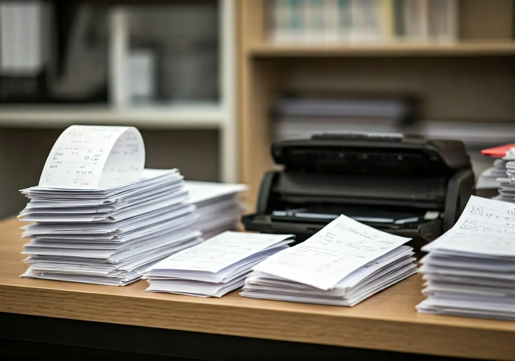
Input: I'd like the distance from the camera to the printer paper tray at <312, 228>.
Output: approx. 166.2 centimetres
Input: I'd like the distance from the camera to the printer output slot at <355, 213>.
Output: approx. 172.1 centimetres
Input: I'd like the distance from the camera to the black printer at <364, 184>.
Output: approx. 176.2 centimetres
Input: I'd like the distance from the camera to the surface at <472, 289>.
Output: approx. 134.2 centimetres
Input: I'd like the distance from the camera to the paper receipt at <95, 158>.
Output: approx. 150.4 centimetres
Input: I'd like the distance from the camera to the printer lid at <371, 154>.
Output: approx. 174.8 centimetres
